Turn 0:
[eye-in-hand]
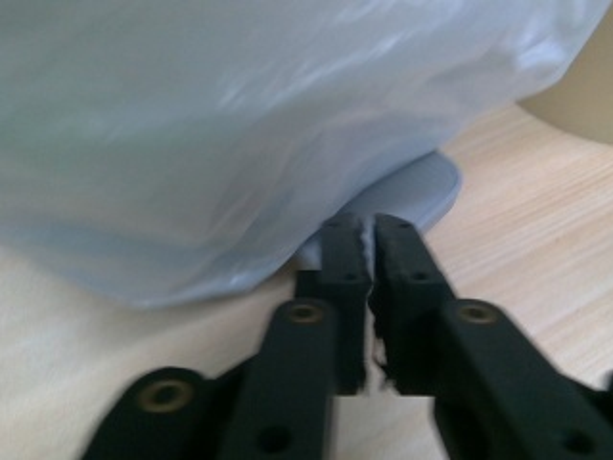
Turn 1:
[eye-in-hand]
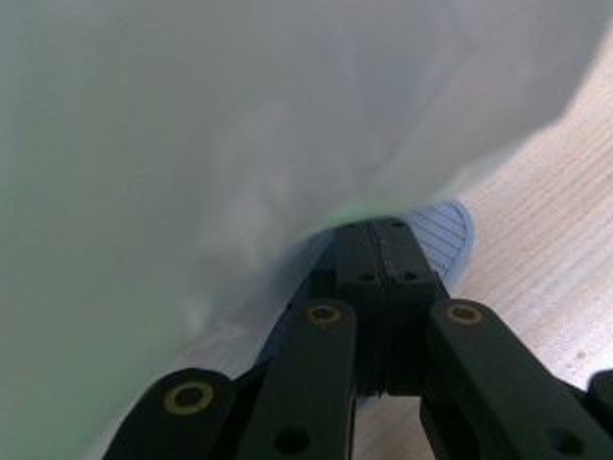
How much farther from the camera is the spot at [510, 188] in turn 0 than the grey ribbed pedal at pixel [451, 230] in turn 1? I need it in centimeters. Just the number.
8.6
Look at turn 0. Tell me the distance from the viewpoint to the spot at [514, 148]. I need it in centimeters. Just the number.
20.2
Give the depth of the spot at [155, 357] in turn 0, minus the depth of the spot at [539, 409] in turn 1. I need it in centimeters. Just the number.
9.7
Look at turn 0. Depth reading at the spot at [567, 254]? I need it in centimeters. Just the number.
16.9
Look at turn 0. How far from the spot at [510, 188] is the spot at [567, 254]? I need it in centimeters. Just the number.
3.8
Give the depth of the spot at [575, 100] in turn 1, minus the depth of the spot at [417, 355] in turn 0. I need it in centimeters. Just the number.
3.0
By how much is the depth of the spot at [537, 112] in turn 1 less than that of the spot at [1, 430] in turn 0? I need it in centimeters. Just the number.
2.3
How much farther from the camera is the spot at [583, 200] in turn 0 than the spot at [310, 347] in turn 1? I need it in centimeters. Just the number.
12.3
